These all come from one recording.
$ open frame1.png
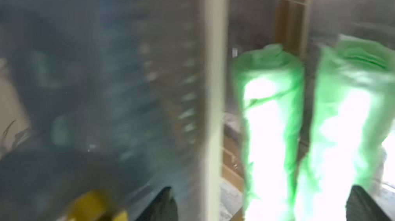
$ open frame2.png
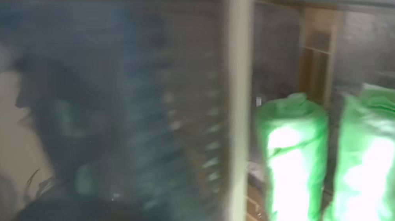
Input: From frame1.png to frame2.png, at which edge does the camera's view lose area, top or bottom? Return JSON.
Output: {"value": "bottom"}
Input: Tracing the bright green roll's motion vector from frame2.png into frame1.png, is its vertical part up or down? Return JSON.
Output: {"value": "up"}
